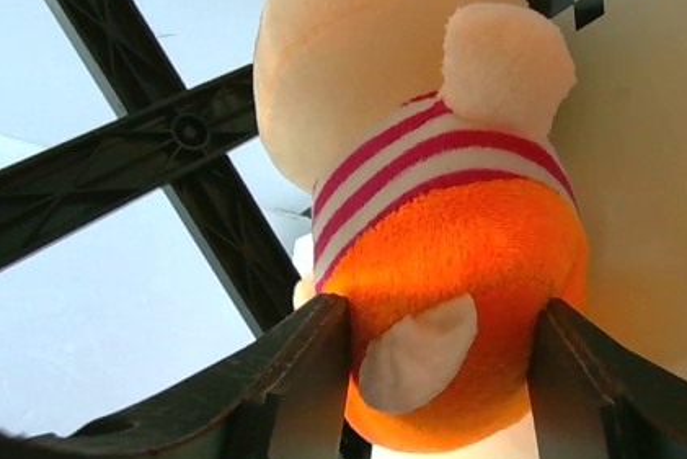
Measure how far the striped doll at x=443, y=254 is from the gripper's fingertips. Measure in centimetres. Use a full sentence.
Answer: The straight-line distance between the gripper tips and the striped doll at x=443, y=254 is 2.6 centimetres.
